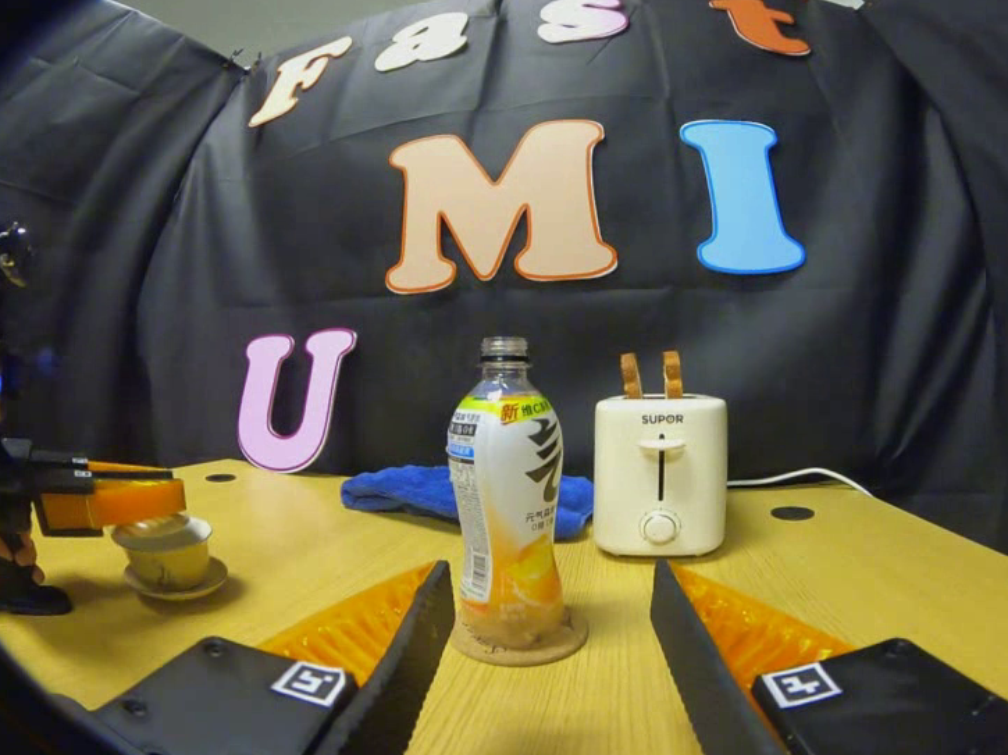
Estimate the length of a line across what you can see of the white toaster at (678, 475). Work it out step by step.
Actual size ≈ 11.8 cm
Edge pixels: (594, 475), (726, 475)
Apparent size = 726 − 594 = 132 px
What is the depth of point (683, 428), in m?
0.359
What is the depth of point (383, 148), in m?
0.690
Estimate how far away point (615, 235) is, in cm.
60.8
